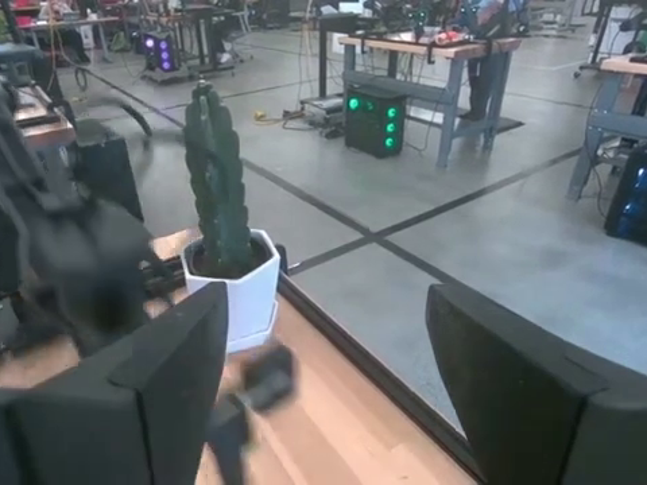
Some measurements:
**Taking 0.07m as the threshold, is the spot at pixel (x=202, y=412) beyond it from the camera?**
yes

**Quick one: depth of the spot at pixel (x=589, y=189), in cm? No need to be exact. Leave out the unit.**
301

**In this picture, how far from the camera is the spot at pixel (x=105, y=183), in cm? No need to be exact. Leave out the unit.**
244

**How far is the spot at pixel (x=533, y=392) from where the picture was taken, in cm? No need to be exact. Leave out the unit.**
7

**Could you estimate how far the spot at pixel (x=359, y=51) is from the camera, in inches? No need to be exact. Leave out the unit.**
152

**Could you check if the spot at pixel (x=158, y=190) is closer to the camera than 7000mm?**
yes

